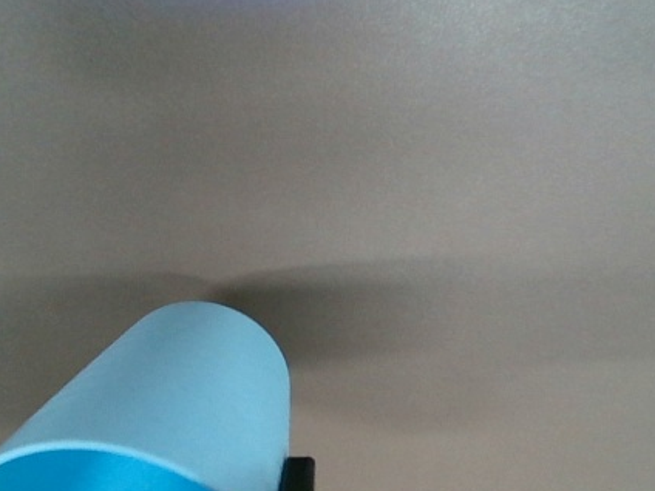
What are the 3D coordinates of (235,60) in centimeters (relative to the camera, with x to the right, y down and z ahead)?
(-2.8, -5.6, 18.3)

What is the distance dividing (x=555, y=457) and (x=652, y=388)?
0.048 m

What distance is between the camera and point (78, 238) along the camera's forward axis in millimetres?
205

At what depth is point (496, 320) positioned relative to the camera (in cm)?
22.1

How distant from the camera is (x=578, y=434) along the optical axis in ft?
0.798

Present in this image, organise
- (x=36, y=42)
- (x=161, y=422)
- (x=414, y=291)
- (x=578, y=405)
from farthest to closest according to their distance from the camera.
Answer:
(x=578, y=405), (x=414, y=291), (x=36, y=42), (x=161, y=422)

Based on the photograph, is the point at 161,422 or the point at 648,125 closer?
the point at 161,422

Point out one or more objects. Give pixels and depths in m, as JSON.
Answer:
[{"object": "cup", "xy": [155, 422], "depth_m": 0.123}]

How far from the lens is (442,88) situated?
18.7cm

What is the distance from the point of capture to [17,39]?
0.179 metres

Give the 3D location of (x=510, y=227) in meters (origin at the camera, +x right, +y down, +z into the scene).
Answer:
(0.063, -0.006, 0.206)

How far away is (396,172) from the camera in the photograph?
0.198m

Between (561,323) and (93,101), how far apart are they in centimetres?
18.0

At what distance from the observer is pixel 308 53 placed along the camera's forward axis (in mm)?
182

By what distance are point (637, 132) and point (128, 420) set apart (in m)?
0.174

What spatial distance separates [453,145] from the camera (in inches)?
7.65

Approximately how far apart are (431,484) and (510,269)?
10.4cm

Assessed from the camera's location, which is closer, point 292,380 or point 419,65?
point 419,65
